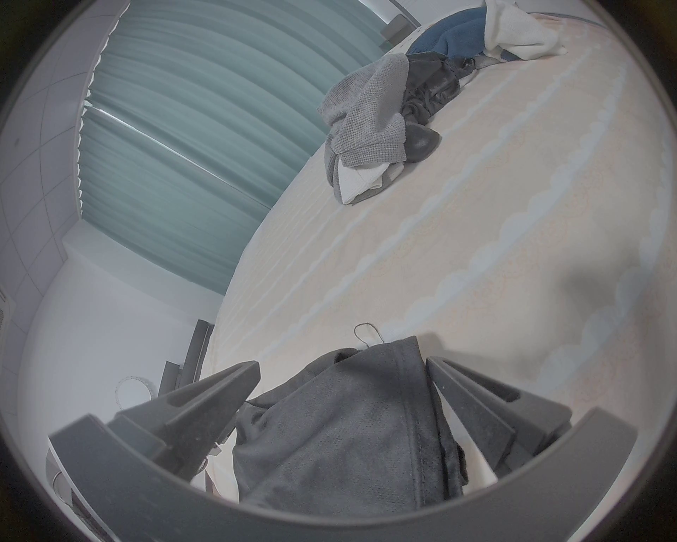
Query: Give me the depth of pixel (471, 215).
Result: Roughly 0.116 meters.
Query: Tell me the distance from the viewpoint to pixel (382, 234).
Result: Roughly 0.189 meters.
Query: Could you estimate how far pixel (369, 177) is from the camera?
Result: Roughly 0.209 meters.
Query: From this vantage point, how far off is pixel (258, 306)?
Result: Roughly 0.414 meters.
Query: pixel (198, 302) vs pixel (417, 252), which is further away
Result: Pixel (198, 302).
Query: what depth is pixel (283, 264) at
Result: Roughly 0.401 meters.
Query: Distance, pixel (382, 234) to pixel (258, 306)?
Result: Roughly 0.349 meters.
